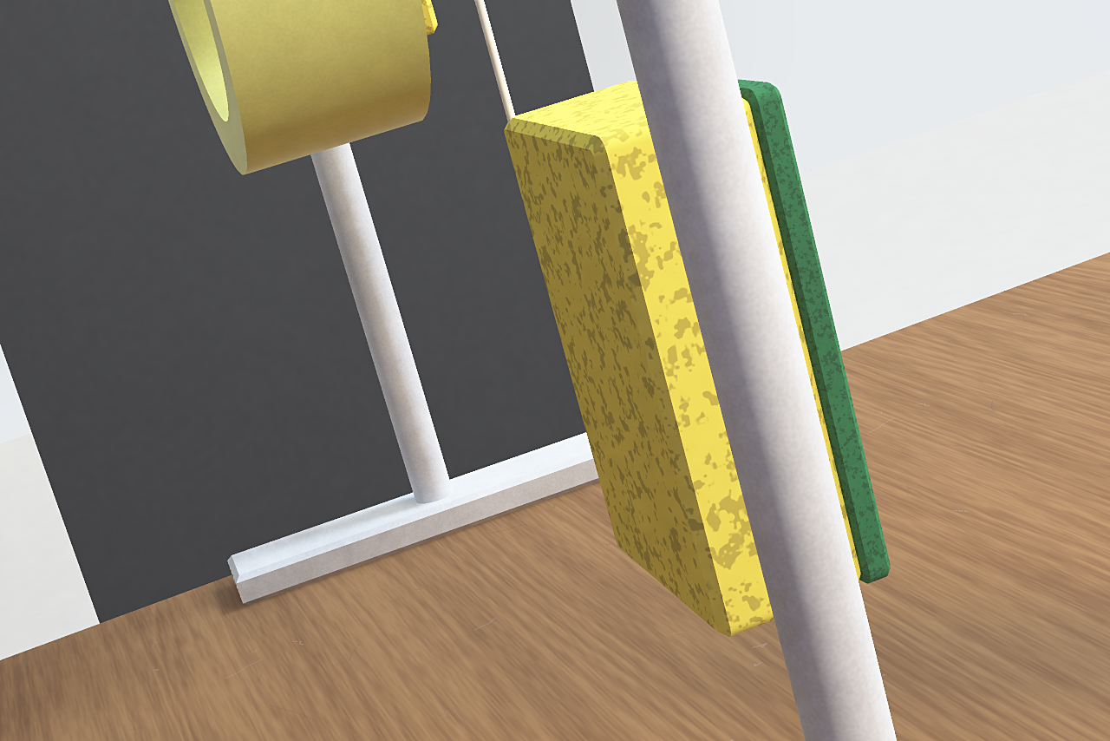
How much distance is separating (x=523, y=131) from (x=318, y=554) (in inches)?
13.20

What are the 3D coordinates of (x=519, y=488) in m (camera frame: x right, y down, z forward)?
(-0.013, 0.044, 0.702)

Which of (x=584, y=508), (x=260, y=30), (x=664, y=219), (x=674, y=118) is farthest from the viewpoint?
(x=584, y=508)

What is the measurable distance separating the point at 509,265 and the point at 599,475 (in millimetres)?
1129

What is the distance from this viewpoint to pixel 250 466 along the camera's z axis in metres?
1.49

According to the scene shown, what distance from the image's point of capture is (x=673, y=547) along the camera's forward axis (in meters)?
0.37

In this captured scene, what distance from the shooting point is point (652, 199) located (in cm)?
34.0

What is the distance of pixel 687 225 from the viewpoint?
0.918ft

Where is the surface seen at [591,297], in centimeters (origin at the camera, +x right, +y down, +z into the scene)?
(0.7, -1.4, 37.0)

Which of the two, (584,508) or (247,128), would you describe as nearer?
(247,128)

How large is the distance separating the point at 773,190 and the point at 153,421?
117.3 centimetres

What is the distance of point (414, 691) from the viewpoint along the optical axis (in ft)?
1.87

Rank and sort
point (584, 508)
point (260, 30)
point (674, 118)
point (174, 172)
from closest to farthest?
point (674, 118) → point (260, 30) → point (584, 508) → point (174, 172)

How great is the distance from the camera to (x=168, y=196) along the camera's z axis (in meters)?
1.44

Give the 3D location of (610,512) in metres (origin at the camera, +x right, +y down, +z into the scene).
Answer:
(0.012, 0.031, 0.415)

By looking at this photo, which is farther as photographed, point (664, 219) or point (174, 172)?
point (174, 172)

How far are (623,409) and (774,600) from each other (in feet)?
0.28

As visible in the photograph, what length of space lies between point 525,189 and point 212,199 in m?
1.09

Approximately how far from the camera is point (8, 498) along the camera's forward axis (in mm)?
3860

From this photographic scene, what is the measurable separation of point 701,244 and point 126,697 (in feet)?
1.33

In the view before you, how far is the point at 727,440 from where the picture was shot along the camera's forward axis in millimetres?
353

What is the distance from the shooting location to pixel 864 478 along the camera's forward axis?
14.27 inches
